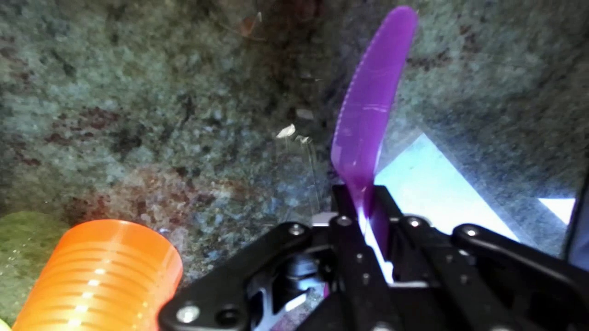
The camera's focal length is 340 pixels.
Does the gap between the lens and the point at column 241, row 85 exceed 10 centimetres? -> Yes
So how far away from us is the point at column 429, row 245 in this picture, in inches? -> Roughly 4.1 inches from the viewpoint.
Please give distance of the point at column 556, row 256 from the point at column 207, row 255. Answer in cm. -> roughly 25.2 centimetres
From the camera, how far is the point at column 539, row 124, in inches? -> The depth is 7.4 inches.
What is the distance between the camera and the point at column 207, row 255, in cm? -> Approximately 22.4 centimetres.
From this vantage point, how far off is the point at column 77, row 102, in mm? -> 164 millimetres or so.
